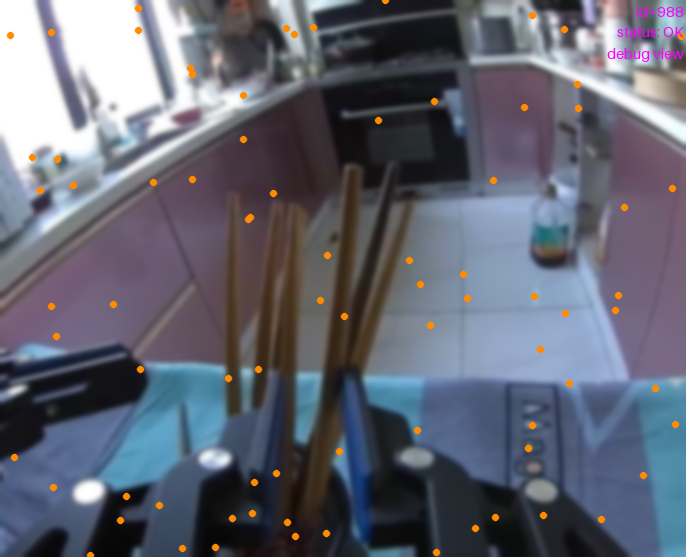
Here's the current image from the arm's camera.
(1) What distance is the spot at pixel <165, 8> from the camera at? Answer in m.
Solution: 1.69m.
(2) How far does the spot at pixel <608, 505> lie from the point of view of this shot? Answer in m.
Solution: 0.18m.
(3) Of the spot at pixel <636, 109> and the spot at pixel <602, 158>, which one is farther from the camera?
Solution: The spot at pixel <602, 158>.
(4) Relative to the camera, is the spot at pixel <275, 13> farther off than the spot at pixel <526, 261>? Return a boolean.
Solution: True
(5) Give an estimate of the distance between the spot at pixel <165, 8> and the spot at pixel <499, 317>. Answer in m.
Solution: 2.20m.
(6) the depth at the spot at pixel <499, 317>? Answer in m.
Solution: 1.34m.
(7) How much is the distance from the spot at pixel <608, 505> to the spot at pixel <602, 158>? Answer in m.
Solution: 1.38m.
